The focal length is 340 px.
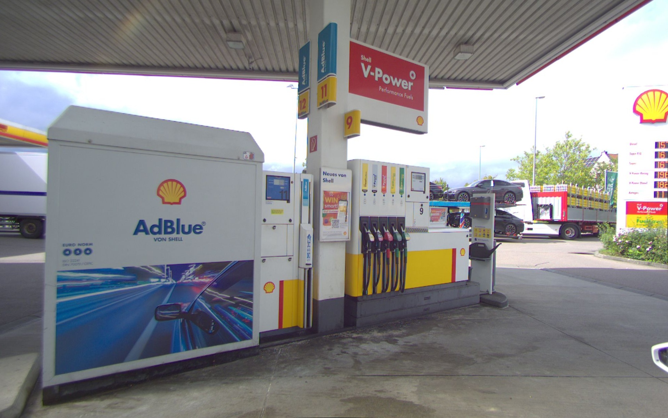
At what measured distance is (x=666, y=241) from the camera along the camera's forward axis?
1166 centimetres

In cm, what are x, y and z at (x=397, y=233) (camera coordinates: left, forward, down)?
(-86, 479, 30)

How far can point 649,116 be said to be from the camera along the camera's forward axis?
14575mm

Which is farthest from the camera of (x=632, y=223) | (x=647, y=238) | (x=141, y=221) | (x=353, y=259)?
(x=632, y=223)

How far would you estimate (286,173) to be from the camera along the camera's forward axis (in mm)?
3944

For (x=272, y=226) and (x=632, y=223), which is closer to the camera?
(x=272, y=226)

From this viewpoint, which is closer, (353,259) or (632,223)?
(353,259)

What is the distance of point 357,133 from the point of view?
4129 mm

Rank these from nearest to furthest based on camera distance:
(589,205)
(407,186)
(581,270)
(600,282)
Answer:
(407,186) < (600,282) < (581,270) < (589,205)

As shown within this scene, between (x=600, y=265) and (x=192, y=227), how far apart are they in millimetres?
12438

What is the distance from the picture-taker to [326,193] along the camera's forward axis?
420 cm

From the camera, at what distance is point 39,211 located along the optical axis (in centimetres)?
263

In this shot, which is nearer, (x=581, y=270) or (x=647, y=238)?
(x=581, y=270)

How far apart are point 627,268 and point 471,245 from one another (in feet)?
25.2

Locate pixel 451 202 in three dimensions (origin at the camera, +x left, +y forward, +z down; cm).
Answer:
(-684, 2046, -53)

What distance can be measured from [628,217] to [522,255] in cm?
594

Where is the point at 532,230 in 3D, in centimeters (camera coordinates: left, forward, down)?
(-1348, 2362, 122)

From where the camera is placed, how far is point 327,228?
13.9 feet

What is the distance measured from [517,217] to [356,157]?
19.9 metres

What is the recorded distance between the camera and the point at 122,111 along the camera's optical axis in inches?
117

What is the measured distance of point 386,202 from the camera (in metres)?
4.73

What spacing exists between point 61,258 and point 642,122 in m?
19.8

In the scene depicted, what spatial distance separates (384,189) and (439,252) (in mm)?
1448
